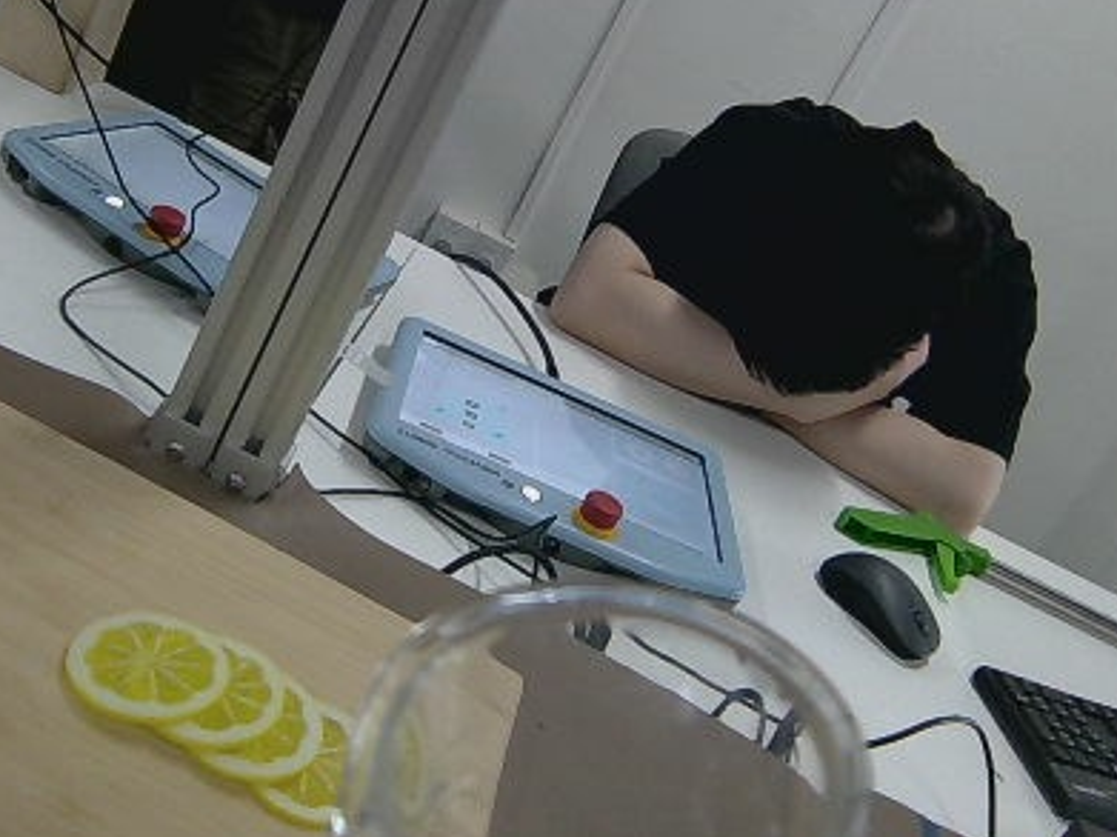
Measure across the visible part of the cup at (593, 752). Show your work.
Physical size ≈ 5.2 cm
Edge pixels: (349, 752), (864, 752)
Size in pixels = 864 - 349 = 515 px
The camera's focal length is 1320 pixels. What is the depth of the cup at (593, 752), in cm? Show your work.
Distance from the camera = focal length * physical size / size in pixels = 1320 * 5.2 / 515 = 13.3 cm
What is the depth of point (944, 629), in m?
1.098
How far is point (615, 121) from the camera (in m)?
2.501
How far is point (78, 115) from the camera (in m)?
1.248
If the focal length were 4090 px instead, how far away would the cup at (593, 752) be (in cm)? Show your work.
Distance from the camera = focal length * physical size / size in pixels = 4090 * 5.2 / 515 = 41.3 cm
